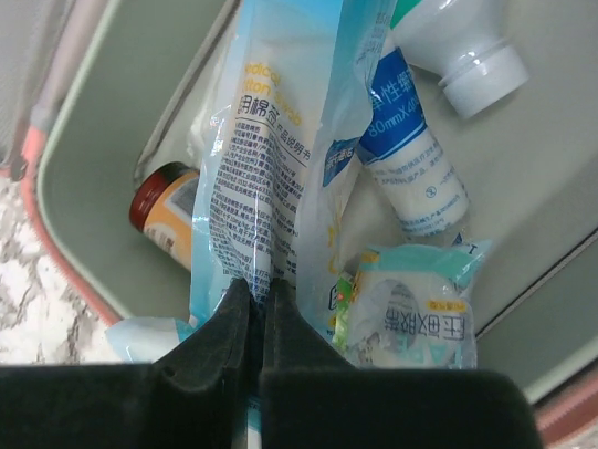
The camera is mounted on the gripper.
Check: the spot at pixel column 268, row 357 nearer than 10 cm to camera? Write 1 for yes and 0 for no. 1
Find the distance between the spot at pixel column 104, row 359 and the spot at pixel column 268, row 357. 28.9 cm
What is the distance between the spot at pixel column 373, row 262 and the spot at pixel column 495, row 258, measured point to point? 6.3 cm
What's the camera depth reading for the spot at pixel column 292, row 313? 11.0 cm
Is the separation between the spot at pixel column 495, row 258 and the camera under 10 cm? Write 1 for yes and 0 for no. 0
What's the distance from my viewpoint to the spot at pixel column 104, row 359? 32.1 cm
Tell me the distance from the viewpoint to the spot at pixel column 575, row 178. 19.5 cm
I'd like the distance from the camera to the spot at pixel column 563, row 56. 19.3 cm
